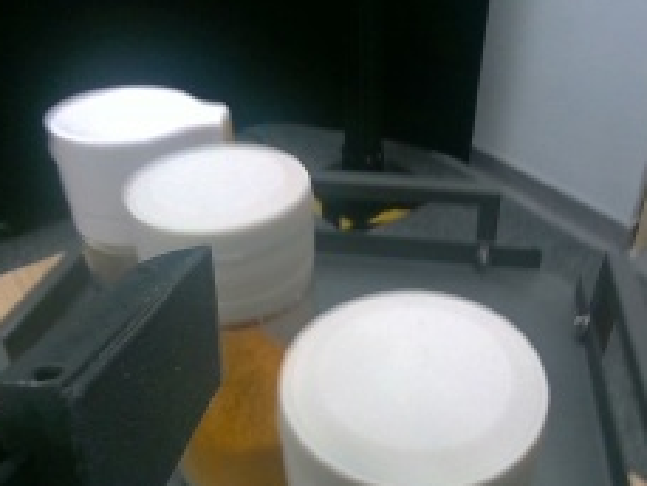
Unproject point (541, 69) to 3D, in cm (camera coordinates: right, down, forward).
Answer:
(58.9, -47.1, 159.1)

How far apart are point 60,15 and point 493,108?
1.133m

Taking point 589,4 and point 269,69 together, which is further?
point 269,69

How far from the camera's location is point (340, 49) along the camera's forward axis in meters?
1.824

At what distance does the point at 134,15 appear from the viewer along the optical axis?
1.495 m

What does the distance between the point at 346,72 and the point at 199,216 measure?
154.3 centimetres

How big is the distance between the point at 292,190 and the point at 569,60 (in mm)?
1510

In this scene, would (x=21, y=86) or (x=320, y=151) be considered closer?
(x=21, y=86)

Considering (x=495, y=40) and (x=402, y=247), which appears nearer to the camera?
(x=402, y=247)

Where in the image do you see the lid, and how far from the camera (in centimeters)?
(413, 419), 12.9 centimeters

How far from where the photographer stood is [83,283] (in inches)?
16.20

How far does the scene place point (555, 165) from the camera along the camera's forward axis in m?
1.676

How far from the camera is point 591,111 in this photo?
150.8 centimetres

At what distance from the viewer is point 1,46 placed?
4.597 feet

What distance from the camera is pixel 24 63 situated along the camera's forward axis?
4.720 ft

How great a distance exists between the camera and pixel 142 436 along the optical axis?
7.9 centimetres

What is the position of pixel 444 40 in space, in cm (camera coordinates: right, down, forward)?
(34.7, -57.4, 170.7)
